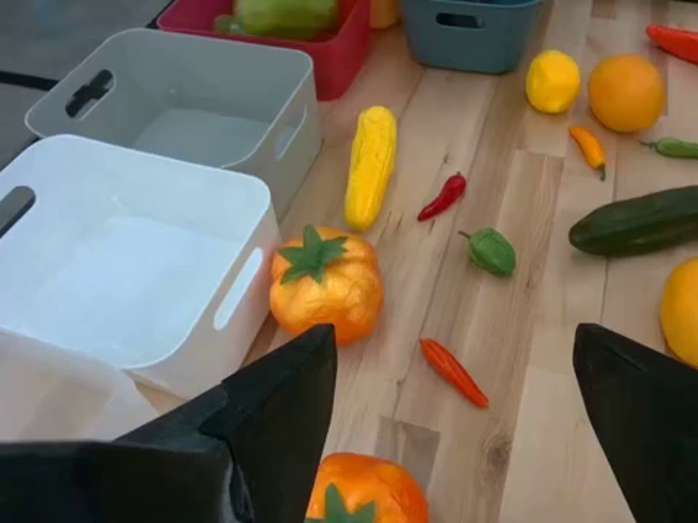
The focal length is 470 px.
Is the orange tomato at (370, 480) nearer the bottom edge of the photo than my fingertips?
yes
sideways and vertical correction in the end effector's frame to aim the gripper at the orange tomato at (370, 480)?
1.2 inches left, then 4.7 inches down
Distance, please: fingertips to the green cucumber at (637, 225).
11.2 inches
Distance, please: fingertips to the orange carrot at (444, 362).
8.0 inches
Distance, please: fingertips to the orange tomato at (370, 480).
5.8 inches
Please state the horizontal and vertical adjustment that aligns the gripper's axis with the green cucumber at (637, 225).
6.1 inches right, then 1.3 inches down
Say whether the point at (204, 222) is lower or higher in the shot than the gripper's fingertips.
higher
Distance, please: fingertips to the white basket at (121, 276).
13.7 inches
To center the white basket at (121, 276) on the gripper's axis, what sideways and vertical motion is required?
9.3 inches left, then 3.0 inches down
